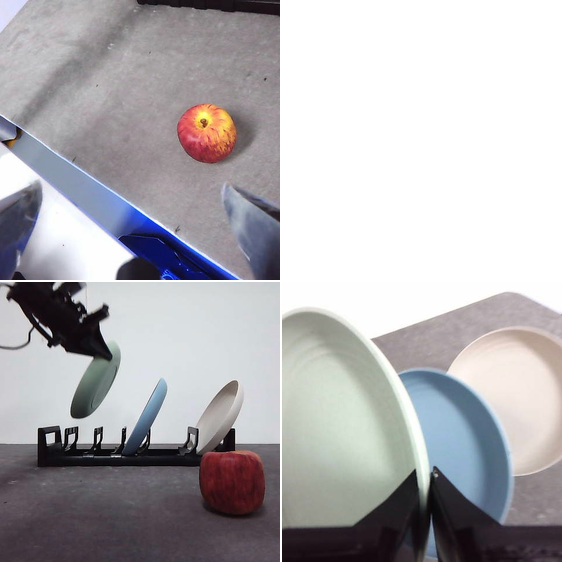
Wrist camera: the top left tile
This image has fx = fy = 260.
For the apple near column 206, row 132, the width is 6.6 cm.
